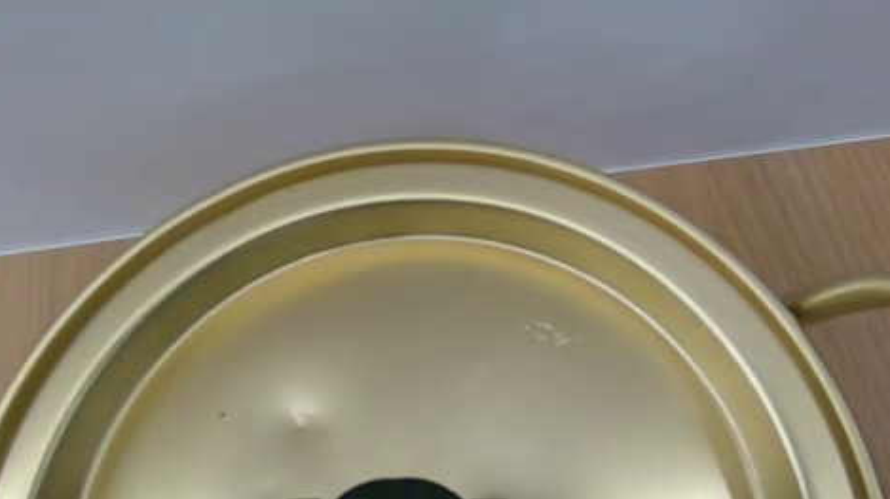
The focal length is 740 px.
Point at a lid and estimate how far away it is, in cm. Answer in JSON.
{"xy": [488, 323], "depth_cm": 14.5}
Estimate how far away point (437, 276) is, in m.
0.15
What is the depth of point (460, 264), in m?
0.15
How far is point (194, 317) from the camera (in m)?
0.15
